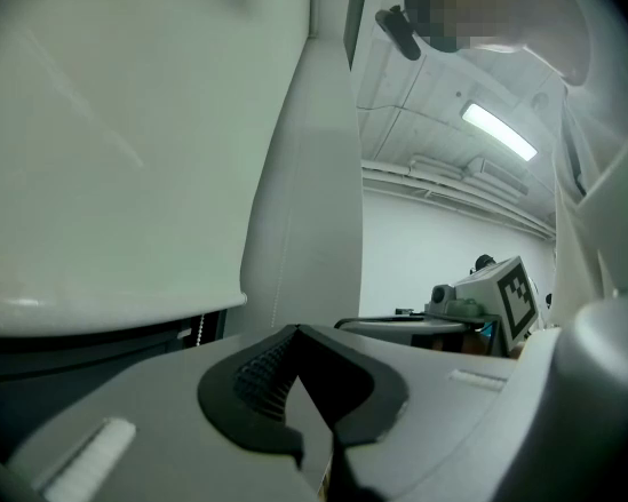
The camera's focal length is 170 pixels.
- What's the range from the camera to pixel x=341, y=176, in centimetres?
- About 35.2 centimetres
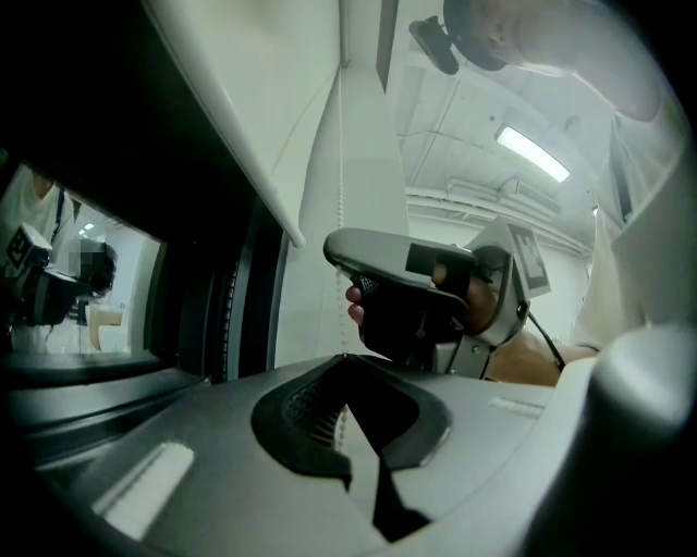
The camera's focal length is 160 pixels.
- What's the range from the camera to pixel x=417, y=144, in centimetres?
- About 138.0 centimetres
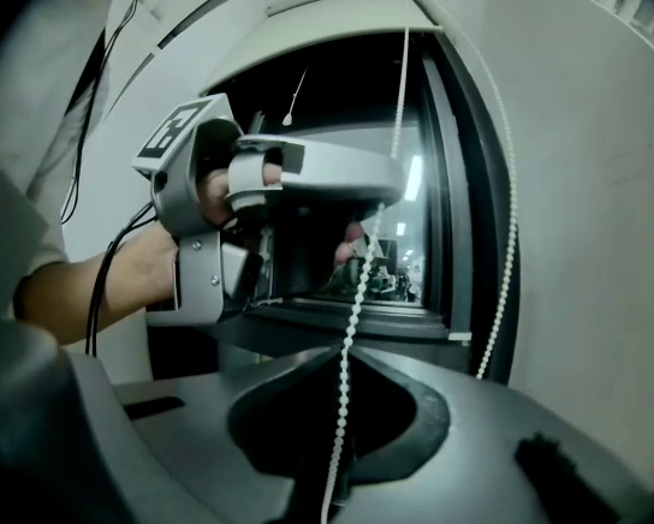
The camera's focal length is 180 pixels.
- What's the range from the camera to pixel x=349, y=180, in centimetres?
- About 10.6 centimetres
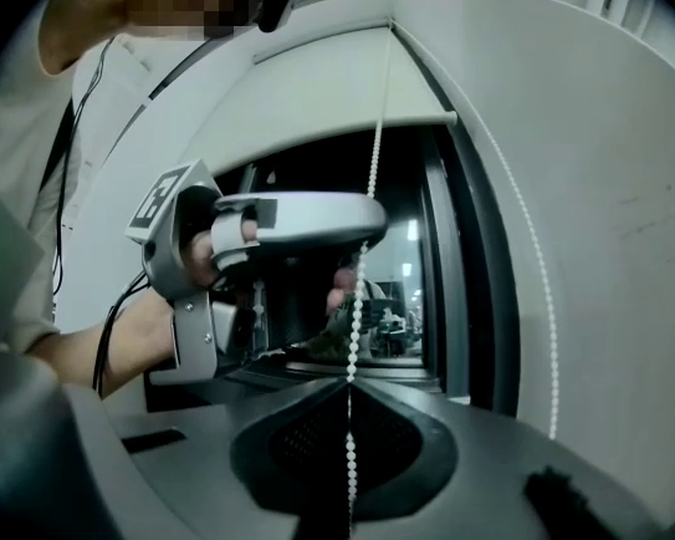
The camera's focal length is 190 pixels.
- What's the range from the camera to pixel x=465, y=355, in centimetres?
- About 19.1 centimetres
